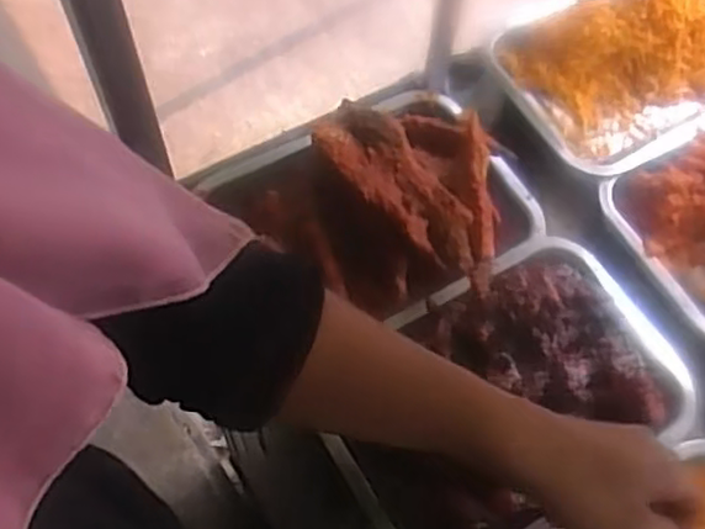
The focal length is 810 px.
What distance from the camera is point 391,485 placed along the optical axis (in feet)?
1.799

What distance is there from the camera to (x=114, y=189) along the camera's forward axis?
32.9cm

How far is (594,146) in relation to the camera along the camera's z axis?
727 mm

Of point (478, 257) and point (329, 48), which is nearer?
point (478, 257)

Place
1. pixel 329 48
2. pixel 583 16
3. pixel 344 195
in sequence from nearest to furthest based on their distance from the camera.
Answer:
pixel 344 195 → pixel 583 16 → pixel 329 48

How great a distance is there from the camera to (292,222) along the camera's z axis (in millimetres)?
619

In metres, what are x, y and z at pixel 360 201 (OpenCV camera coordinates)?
(0.007, -0.046, 0.597)

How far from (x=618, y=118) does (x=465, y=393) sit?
45.6 cm

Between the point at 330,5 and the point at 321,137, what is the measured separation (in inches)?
54.52

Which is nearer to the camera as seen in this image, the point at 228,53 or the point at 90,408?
the point at 90,408

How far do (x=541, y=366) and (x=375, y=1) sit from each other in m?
1.542

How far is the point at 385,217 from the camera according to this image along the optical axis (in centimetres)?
59.5

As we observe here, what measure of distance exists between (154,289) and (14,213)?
71mm

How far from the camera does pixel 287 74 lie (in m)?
1.867

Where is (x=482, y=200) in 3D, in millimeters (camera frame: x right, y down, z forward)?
(103, -51, 638)

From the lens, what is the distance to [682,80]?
2.448 ft

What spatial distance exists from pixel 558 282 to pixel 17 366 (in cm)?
43.3

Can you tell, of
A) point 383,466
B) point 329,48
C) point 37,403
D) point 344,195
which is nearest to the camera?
point 37,403

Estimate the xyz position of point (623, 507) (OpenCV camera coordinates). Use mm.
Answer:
(130, 117, 383)

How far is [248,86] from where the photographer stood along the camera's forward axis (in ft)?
6.100

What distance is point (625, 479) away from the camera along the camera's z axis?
1.272 ft

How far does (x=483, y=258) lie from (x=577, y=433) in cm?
23.9
